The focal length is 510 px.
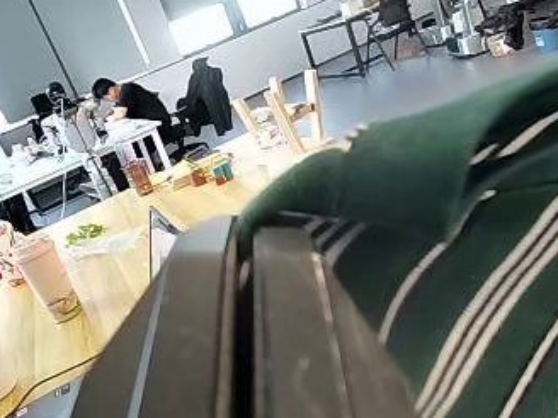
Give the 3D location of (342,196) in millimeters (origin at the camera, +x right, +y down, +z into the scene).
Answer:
(11, -2, 89)

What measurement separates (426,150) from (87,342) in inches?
35.25

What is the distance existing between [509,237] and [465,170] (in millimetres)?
15

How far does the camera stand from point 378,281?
0.09 m

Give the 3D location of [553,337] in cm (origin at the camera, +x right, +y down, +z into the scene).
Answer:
(4.6, 2.1, 9.3)

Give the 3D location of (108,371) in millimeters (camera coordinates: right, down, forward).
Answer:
(-19, 18, 58)

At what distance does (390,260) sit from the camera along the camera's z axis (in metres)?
0.09

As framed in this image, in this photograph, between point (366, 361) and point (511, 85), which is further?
point (511, 85)

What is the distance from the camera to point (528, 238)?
0.295 feet

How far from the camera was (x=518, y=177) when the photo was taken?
8.9cm

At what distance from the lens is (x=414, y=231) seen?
8.7 centimetres

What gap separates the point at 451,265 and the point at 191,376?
0.05 meters

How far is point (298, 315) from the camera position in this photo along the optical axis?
0.210ft

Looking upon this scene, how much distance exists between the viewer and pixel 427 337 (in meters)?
0.09

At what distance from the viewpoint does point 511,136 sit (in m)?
0.09

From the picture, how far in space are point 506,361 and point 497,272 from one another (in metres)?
0.01

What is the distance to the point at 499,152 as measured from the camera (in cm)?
8.8
